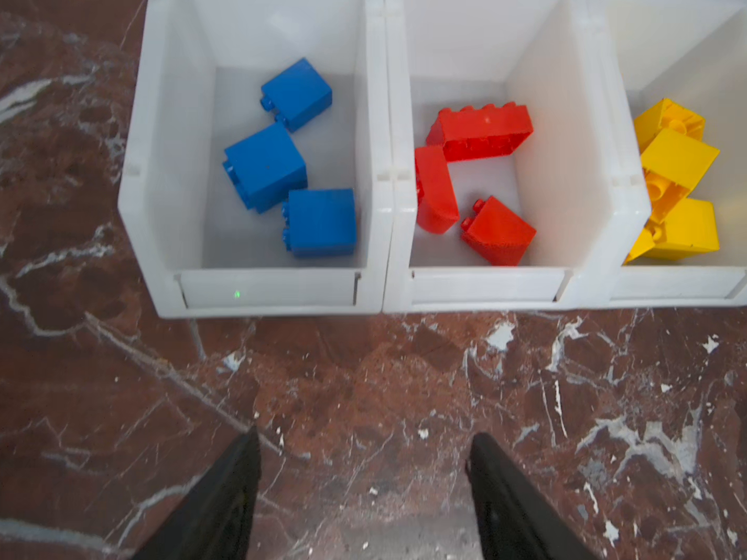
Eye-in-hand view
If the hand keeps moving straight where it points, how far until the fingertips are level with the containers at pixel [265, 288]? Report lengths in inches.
~3.9 inches

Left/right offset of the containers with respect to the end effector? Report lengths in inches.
2.0 inches left

